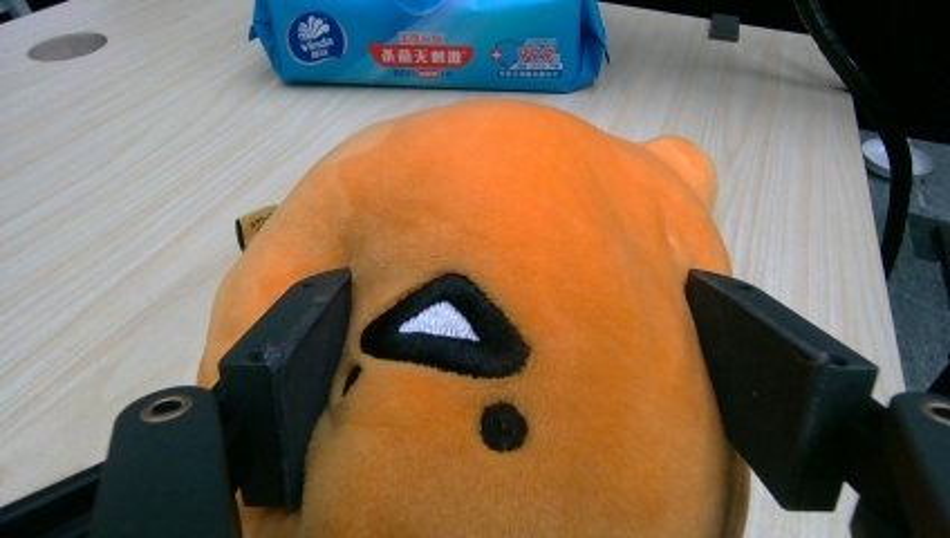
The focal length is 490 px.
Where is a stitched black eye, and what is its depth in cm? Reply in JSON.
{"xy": [446, 330], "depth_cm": 7.4}
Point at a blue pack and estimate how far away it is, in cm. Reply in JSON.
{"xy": [523, 45], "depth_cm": 28.2}
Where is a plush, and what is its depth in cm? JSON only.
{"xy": [518, 422], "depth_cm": 6.8}
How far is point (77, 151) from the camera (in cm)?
26.0
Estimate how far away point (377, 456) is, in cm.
6.7
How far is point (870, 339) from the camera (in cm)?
18.3
